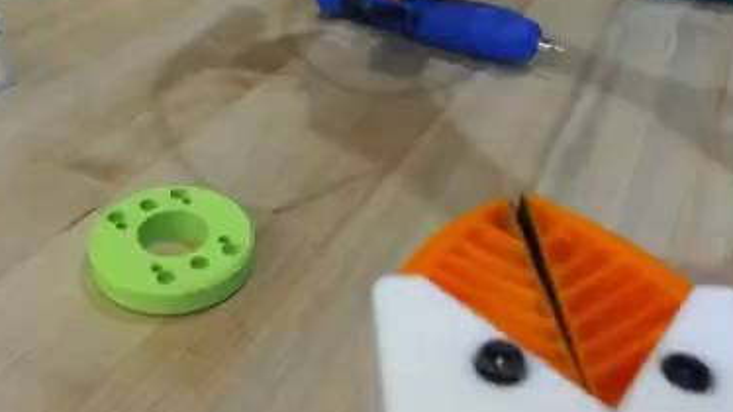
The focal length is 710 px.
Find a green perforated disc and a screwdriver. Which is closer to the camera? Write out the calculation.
Green perforated disc: at (175, 234), depth: about 40.6 cm
Screwdriver: at (475, 28), depth: about 60.3 cm
Compare the depths: 40.6 < 60.3
Closer to the camera: green perforated disc
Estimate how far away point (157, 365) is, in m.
0.34
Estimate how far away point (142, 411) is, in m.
0.32
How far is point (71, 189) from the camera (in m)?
0.44
